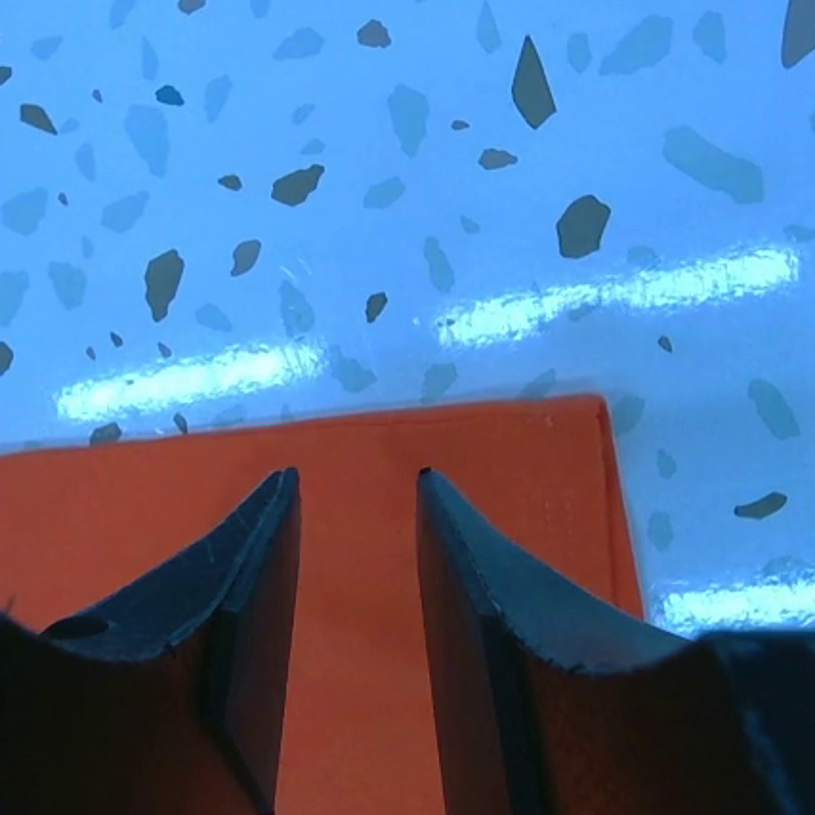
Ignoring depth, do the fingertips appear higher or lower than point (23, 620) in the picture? Higher.
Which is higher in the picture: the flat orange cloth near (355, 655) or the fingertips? The fingertips.
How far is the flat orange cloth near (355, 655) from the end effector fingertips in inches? 4.7 in.
